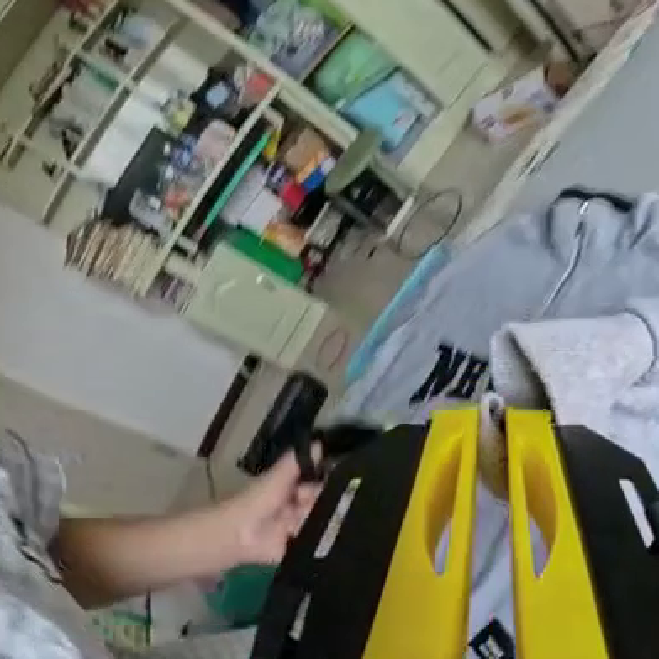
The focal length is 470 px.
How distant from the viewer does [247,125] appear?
2.194m

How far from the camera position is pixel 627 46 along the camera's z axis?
0.832 meters

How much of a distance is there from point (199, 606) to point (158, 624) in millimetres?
186

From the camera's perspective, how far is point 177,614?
1706mm

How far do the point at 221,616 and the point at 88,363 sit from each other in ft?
6.206

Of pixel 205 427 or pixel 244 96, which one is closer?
pixel 244 96

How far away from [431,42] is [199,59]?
4.089 ft

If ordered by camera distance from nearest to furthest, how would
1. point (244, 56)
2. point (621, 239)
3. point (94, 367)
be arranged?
point (621, 239)
point (244, 56)
point (94, 367)

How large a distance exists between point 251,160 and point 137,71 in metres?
0.936

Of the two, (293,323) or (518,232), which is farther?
(293,323)

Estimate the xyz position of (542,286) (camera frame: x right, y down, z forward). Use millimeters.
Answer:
(309, -72, 651)

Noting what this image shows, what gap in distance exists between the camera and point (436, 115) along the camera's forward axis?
2442mm

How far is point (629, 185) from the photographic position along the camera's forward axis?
1.998ft

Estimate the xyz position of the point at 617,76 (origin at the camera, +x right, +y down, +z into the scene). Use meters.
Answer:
(0.544, -0.565, 0.798)

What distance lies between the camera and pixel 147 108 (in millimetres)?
2498

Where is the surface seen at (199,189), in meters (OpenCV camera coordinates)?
(-0.647, -0.673, 2.287)

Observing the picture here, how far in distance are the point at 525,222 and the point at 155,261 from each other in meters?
1.941

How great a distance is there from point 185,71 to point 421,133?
1.358m

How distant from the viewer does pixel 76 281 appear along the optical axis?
2.742 meters

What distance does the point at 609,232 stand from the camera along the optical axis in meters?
0.595

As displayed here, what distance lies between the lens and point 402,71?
2.338 m

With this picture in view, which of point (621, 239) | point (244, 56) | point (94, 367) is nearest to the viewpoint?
point (621, 239)
